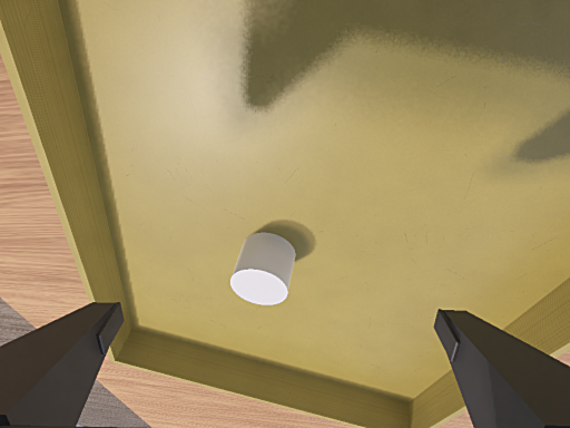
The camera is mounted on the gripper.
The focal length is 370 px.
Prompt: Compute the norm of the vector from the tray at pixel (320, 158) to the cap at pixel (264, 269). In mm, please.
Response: 57

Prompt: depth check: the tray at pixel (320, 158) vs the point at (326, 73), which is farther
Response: tray at pixel (320, 158)

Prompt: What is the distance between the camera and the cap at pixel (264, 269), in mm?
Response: 170

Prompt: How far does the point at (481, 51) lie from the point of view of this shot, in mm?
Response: 113

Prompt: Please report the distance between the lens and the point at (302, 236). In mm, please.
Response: 185

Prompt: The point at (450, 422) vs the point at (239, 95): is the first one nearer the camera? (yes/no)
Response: no

